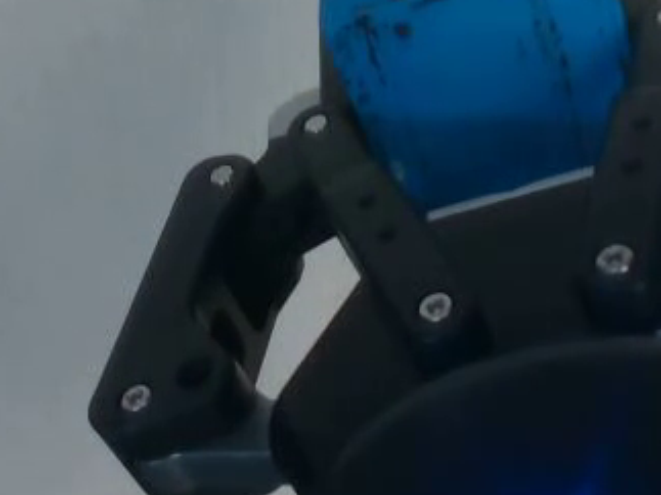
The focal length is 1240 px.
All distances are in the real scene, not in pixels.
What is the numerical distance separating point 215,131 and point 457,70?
0.861 ft

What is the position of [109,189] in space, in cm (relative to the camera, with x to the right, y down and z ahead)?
(-8.0, -2.1, 45.2)

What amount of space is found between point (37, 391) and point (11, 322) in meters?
0.038

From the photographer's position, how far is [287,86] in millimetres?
426

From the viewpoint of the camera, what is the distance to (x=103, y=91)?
427mm

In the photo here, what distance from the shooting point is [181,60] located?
0.420 m

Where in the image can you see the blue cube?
[471,43]

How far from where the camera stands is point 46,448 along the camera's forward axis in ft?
1.755

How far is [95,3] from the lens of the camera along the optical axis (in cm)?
40.6

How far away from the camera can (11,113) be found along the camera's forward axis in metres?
0.432

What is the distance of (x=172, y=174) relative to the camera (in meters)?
0.449

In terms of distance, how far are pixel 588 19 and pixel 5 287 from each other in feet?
1.137

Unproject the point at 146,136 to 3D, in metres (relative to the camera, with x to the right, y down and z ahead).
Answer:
(-0.065, -0.039, 0.438)

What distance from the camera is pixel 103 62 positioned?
1.378ft
